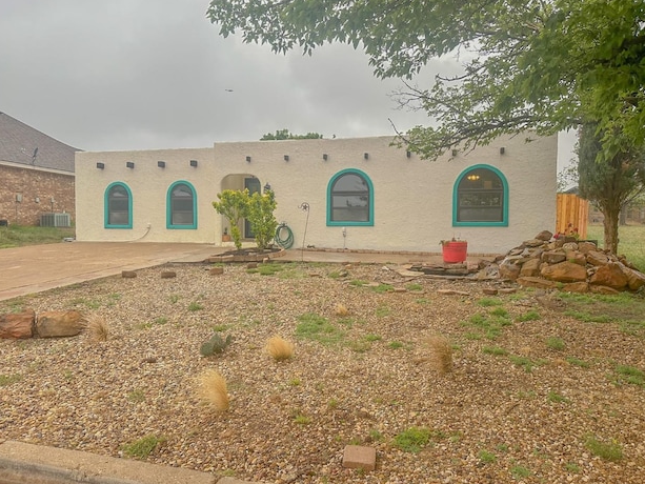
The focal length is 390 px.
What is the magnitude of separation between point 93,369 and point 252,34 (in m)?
3.97

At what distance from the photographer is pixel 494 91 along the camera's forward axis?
5.45m

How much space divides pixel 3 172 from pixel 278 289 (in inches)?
736

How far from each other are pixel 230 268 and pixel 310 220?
473 cm

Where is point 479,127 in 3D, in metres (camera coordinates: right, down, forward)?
(2.93, -2.13, 7.23)

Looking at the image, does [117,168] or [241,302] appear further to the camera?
[117,168]

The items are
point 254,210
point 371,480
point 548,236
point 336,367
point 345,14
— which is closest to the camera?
point 371,480

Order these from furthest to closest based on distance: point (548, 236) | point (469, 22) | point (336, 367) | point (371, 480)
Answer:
point (548, 236)
point (469, 22)
point (336, 367)
point (371, 480)

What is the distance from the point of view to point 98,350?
143 inches

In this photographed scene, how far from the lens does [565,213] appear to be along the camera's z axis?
41.6 ft

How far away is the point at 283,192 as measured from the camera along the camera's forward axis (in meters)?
12.7

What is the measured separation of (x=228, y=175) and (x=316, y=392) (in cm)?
1143

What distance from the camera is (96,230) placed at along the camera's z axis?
1528 cm

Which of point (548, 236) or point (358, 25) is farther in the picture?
point (548, 236)

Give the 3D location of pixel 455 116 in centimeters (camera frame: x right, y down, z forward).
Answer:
(242, -230, 706)

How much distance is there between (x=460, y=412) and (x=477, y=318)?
88.9 inches

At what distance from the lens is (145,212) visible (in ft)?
48.7

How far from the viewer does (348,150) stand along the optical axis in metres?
12.0

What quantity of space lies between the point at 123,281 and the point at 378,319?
4691 millimetres

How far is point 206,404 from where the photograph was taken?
262 centimetres

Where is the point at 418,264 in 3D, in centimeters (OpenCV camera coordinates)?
(210, 50, 850)

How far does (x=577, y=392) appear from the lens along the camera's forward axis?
269cm

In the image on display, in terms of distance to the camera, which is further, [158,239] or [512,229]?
[158,239]
